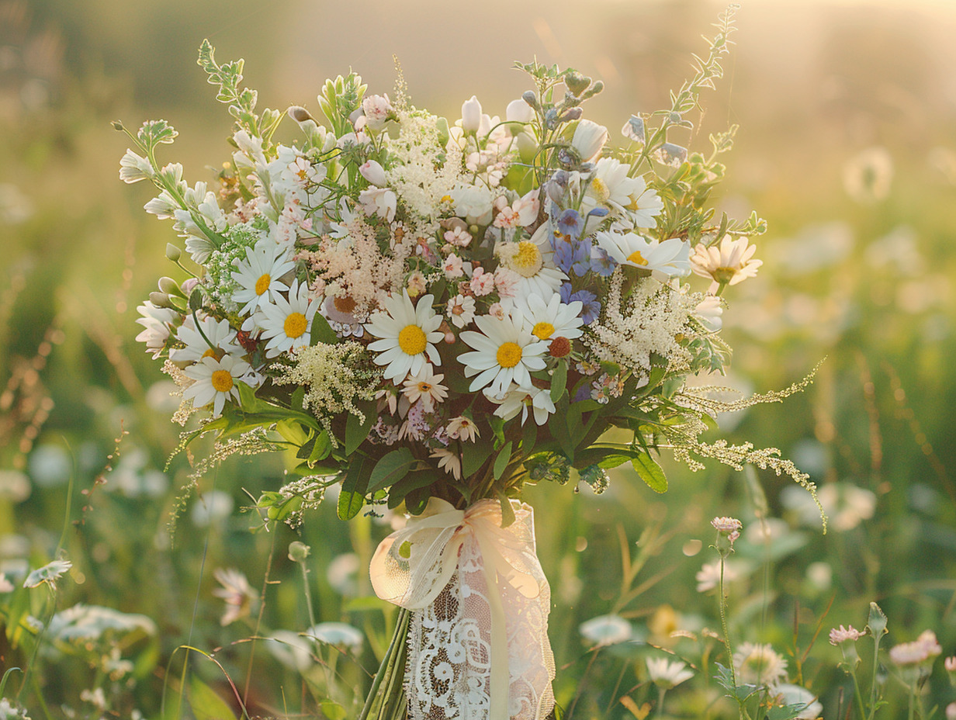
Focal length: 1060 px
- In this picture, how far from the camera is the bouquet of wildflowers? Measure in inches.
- About 19.2 inches.
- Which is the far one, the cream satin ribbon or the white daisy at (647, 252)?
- The cream satin ribbon.
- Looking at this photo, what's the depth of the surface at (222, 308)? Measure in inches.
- About 20.8 inches.
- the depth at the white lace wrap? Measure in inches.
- About 22.5 inches.
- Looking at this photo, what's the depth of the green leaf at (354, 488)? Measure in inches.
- About 20.9 inches.
